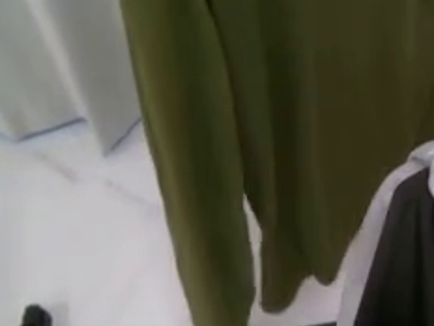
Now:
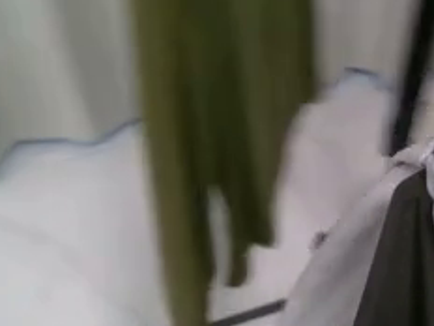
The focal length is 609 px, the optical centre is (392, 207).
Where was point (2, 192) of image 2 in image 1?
[122, 162]
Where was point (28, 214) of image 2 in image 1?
[146, 186]
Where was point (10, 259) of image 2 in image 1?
[122, 229]
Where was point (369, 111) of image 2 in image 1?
out of view
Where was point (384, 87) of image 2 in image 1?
out of view
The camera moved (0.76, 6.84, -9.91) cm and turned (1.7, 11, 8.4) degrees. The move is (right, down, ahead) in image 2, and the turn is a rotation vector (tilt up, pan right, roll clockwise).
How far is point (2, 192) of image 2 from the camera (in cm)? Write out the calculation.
Same point in image 1: (122, 162)
Lens distortion: too large to triangulate
Estimated depth ~ 123.8 cm
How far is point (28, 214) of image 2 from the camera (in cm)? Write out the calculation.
Same point in image 1: (146, 186)
Lens distortion: small
With the camera's turn undone = (146, 186) rotated by (-1.7, -11, -8.4) degrees = (-2, 252)
Parallax in y = 252 - 214 = 38 px
Pixels from centre = 252 - 207 = 45 px
Depth = (focal length * move down - pixels from centre * move ahead) / parallax = (609 * 6.84 - 45 * (-9.91)) / 38 = (4165.56 - (-445.95)) / 38 = 4611.51 / 38 = 121.4 cm
